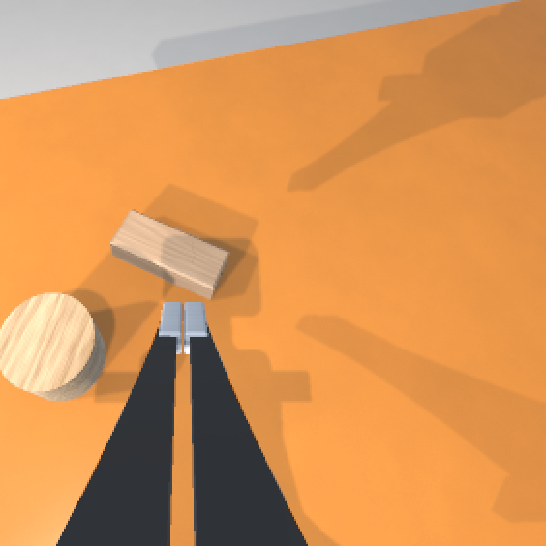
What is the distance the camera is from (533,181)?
319mm

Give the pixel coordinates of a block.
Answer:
[169, 254]

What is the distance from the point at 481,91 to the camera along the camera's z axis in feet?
1.137

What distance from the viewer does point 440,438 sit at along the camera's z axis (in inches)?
9.29

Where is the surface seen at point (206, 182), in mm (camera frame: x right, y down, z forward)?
(-46, -61, 253)

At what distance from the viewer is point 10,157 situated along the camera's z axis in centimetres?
22.2

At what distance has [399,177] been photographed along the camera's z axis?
293mm

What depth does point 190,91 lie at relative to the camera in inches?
10.93

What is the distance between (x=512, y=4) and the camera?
40.8 cm

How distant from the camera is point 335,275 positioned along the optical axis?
0.253 m

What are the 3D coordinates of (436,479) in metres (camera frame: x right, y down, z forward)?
(0.068, 0.089, 0.229)

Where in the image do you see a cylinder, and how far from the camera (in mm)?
(51, 347), 159 mm
